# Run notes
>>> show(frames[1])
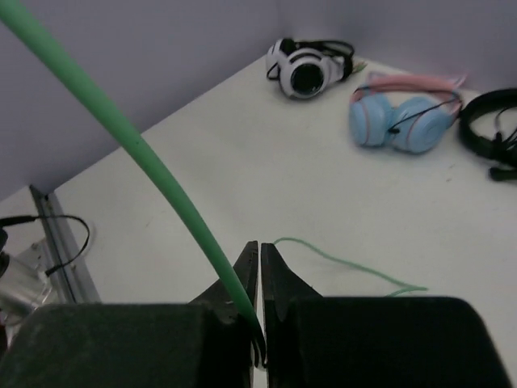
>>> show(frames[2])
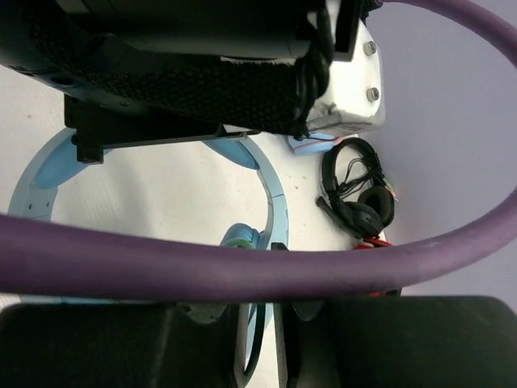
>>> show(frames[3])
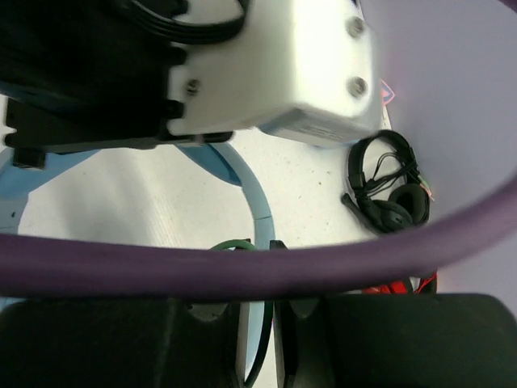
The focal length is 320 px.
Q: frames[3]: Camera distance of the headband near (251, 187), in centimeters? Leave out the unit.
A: 18.4
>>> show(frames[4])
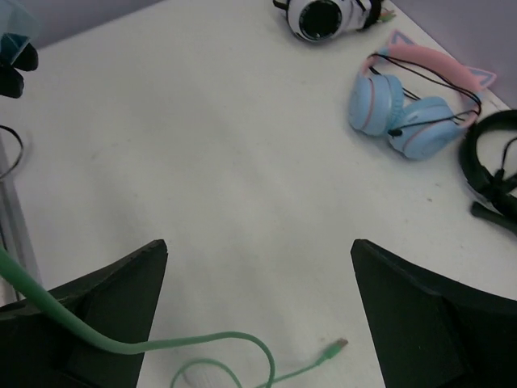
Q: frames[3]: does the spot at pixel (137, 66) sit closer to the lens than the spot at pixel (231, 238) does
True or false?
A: True.
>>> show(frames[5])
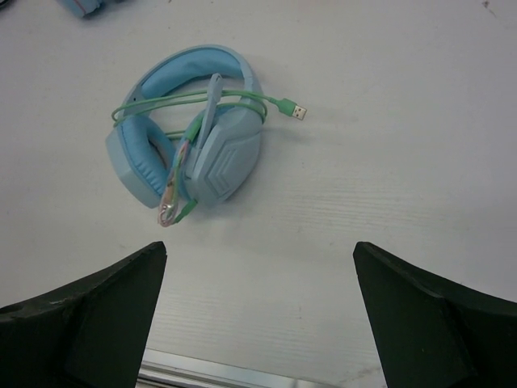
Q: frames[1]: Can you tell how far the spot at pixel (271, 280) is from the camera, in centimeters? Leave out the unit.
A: 9.4
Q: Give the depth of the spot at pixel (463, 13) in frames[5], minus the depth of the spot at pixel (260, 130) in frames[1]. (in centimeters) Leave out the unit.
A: -26.2
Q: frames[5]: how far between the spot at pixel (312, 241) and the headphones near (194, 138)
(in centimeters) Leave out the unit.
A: 17.3
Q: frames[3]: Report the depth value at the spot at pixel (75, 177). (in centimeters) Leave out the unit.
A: 36.3
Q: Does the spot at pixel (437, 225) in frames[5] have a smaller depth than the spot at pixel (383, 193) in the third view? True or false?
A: True.
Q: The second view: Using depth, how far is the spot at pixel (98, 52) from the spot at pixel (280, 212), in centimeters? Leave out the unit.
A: 15.0
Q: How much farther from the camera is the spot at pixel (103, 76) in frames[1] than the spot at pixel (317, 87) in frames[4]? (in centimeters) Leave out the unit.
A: 15.8
